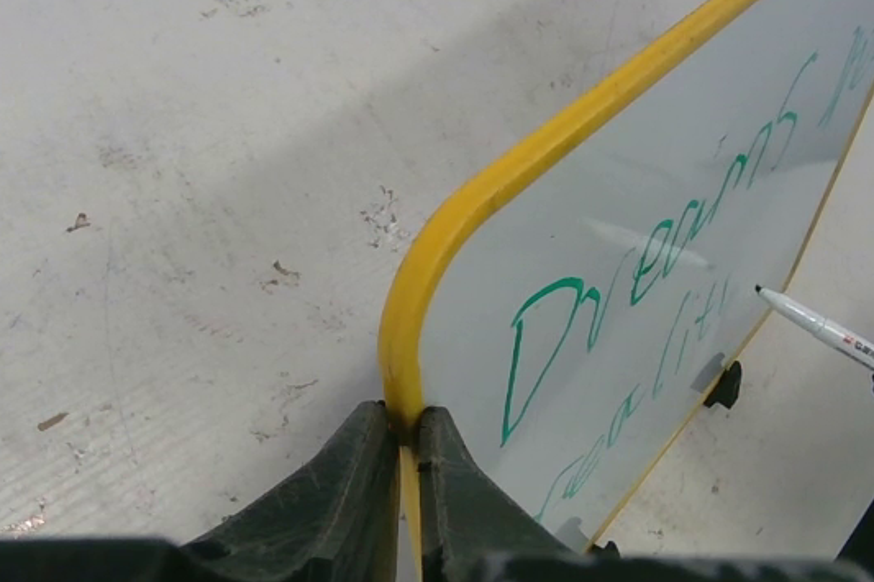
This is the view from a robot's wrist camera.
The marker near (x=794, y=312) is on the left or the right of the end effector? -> right
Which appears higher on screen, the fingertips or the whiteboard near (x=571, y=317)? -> the whiteboard near (x=571, y=317)
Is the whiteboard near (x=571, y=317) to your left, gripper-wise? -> no
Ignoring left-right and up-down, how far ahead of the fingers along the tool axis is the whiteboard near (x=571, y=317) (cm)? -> 4.1
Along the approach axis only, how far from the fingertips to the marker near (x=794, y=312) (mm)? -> 137
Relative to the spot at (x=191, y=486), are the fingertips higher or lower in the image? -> higher
